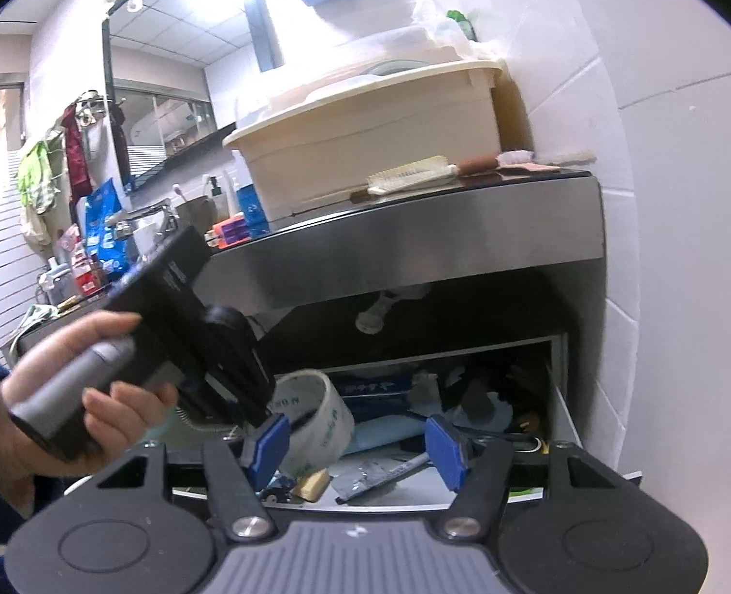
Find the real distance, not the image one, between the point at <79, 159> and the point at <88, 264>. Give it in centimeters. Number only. 41.5
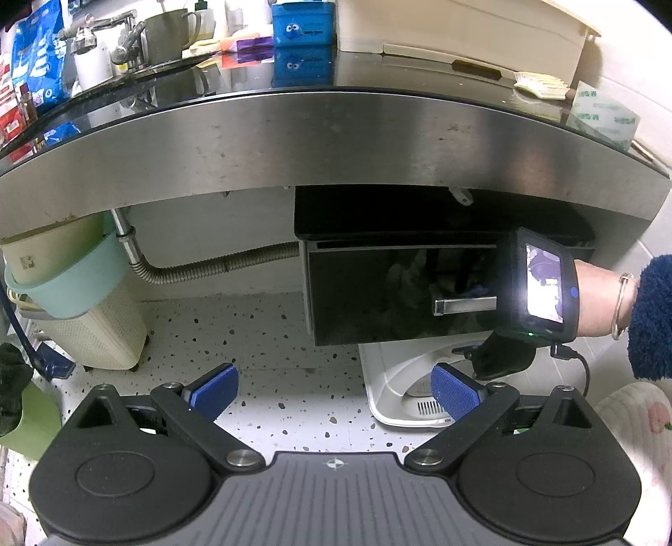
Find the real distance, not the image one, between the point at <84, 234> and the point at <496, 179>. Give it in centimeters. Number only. 65.3
